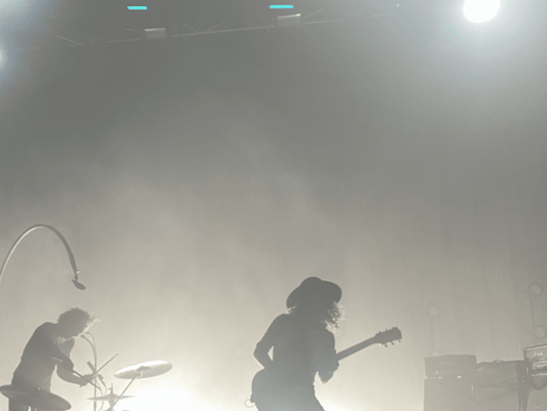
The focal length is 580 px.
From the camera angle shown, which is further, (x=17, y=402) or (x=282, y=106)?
(x=282, y=106)

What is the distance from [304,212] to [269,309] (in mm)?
1322

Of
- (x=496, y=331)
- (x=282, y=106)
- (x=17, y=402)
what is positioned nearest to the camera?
(x=17, y=402)

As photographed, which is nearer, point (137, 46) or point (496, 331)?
point (496, 331)

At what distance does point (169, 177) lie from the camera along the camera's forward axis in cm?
796

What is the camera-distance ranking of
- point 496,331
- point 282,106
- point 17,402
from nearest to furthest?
point 17,402 → point 496,331 → point 282,106

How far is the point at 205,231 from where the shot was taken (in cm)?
771

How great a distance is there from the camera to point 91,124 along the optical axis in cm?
825

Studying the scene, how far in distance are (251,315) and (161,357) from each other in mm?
1245

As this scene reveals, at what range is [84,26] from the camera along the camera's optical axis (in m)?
7.31

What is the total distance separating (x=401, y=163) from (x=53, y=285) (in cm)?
487

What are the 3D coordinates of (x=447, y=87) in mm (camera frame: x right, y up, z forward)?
(2276, 1554, 7856)

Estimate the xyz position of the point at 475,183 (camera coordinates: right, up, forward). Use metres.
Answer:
(2.50, 0.28, 7.46)

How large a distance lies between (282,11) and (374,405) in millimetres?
4853

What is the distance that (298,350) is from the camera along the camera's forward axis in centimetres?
274

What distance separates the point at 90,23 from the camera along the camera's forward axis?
7274 mm

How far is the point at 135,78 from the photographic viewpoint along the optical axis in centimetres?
840

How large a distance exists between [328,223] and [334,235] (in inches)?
7.2

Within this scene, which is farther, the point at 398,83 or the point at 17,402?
the point at 398,83

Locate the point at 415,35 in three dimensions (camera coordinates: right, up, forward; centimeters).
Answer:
(190, 229, 801)

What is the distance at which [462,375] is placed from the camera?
4980mm

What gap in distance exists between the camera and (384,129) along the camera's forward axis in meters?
7.87

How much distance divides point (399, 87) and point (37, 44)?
192 inches
